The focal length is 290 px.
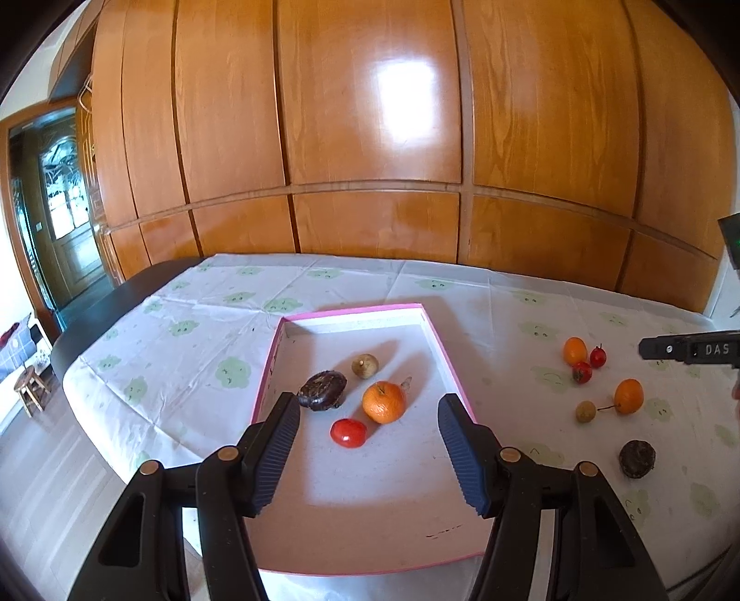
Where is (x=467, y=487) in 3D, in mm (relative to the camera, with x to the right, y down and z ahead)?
(30, 50, 73)

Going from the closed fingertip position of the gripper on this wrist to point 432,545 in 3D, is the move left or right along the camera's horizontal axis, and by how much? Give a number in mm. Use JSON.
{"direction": "right", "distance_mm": 47}

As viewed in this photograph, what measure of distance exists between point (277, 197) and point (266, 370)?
483 mm

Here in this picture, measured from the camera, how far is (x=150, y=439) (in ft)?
0.754

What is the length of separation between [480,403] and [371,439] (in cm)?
11.9

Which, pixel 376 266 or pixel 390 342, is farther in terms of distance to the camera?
pixel 376 266

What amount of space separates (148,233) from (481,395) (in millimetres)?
1172

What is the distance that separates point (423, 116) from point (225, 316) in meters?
0.506

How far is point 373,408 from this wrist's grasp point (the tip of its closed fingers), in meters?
0.115

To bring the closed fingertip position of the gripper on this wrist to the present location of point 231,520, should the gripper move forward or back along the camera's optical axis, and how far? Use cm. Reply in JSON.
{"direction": "back", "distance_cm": 8.2}

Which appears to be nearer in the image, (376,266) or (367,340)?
(367,340)

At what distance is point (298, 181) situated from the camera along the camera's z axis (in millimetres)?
566

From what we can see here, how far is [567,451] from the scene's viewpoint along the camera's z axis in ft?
0.674

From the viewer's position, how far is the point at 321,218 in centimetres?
60.3

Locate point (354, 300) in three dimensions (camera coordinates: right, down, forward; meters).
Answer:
(-0.020, -0.034, 0.445)

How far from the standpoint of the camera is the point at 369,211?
562 mm

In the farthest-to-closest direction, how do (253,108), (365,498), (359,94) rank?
1. (253,108)
2. (359,94)
3. (365,498)

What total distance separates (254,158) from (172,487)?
2.282ft

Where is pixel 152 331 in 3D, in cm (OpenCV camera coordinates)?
(-40.3, 1.7, 42.0)

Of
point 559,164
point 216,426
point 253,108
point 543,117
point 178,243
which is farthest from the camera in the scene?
point 178,243

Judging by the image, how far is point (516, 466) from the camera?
0.218 feet

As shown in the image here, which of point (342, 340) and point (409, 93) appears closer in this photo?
point (342, 340)

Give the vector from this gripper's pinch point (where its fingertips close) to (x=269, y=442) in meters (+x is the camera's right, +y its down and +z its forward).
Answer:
(-0.032, 0.004, -0.048)

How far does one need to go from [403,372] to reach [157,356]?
374 mm

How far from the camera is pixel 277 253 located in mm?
691

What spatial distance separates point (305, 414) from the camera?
0.870 feet

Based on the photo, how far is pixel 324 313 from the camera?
36.6 centimetres
